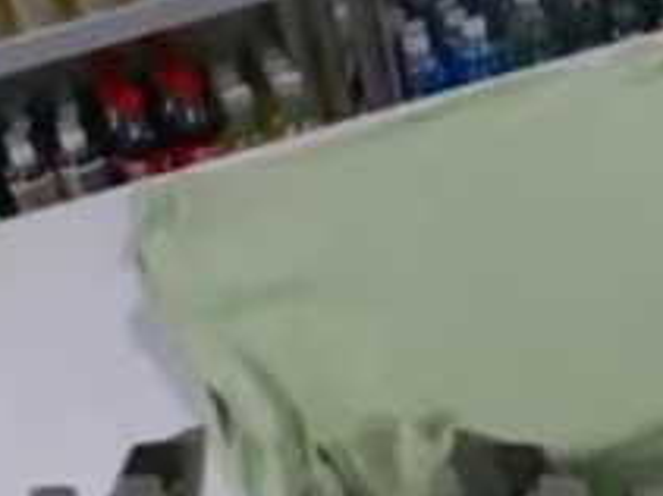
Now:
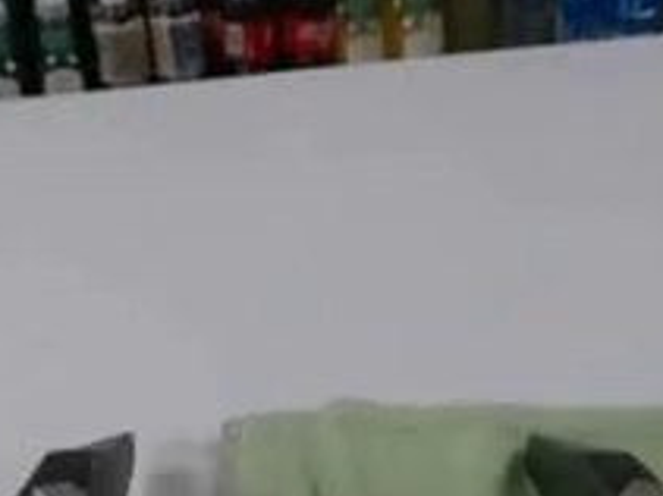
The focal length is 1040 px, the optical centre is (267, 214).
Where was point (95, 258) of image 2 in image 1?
[7, 332]
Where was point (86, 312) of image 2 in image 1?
[3, 366]
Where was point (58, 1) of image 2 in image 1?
out of view
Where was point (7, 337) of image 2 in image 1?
out of view
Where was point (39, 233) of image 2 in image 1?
out of view
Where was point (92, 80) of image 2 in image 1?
hidden
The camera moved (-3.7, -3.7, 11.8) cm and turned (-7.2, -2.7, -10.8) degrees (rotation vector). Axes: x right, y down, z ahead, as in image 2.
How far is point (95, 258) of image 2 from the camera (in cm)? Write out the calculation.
Match in image 1: (7, 332)
Lens distortion: small
Corrected for the turn = (7, 332) rotated by (7.2, 2.7, 10.8) degrees = (54, 156)
Parallax in y = 156 - 258 = -102 px
Pixels from centre = 156 - 214 = -58 px
Depth = (focal length * move down - pixels from centre * move ahead) / parallax = (1040 * (-3.7) - (-58) * 11.8) / (-102) = (-3848 - (-684.4)) / (-102) = -3163.6 / (-102) = 31.0 cm
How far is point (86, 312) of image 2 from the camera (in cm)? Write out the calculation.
Match in image 1: (3, 366)
Lens distortion: small
Corrected for the turn = (3, 366) rotated by (7.2, 2.7, 10.8) degrees = (45, 188)
Parallax in y = 188 - 312 = -124 px
Pixels from centre = 188 - 214 = -26 px
Depth = (focal length * move down - pixels from centre * move ahead) / parallax = (1040 * (-3.7) - (-26) * 11.8) / (-124) = (-3848 - (-306.8)) / (-124) = -3541.2 / (-124) = 28.6 cm
